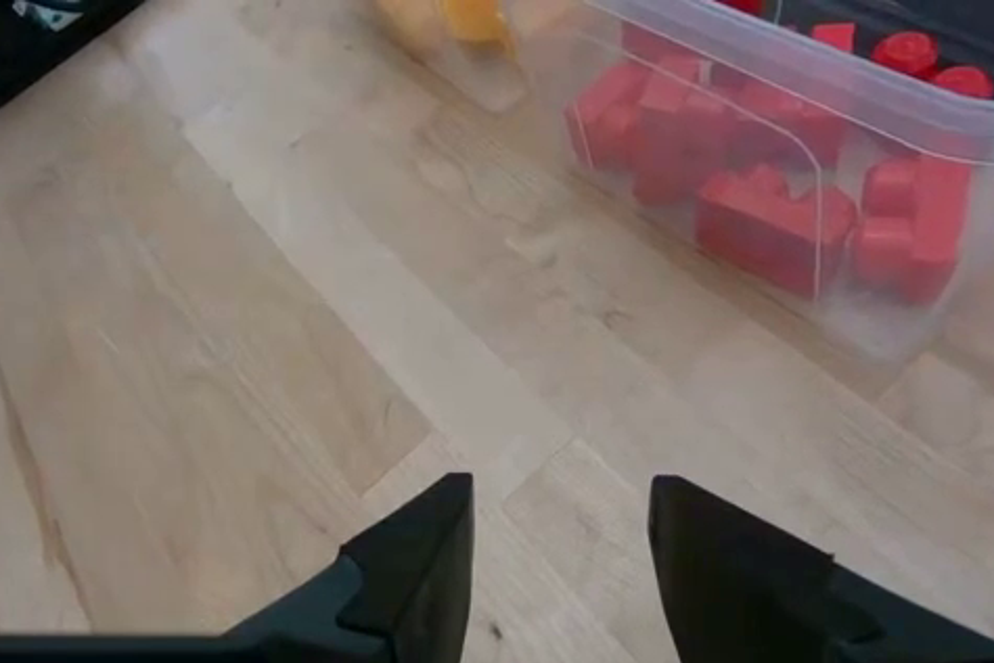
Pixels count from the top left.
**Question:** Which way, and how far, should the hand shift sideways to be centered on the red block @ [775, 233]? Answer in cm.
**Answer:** 10.0 cm to the right

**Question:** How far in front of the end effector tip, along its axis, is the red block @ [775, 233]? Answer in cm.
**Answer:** Approx. 18.5 cm

